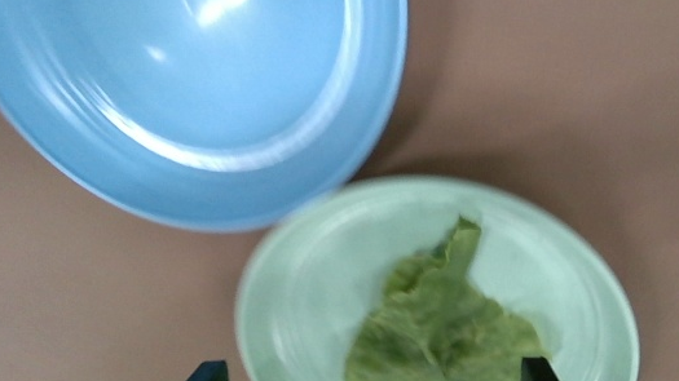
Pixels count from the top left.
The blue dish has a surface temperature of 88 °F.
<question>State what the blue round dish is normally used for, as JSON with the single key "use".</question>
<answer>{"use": "holding or serving food"}</answer>
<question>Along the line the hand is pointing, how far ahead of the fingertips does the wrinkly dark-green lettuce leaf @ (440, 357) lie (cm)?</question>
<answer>8.7 cm</answer>
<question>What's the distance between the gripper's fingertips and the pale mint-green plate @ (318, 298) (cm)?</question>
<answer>9.6 cm</answer>
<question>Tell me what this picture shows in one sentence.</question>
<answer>A blue dish and a pale green plate with a leafy green on it sit on a brown surface, with dark gripper tips at the bottom edge.</answer>
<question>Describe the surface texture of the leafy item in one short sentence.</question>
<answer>Its surface is wrinkled and crinkly, with visible veins.</answer>
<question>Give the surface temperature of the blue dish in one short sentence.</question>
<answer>The blue dish's surface temperature is 88 °F.</answer>
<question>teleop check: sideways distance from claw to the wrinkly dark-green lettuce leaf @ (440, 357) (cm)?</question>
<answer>2.7 cm to the right</answer>
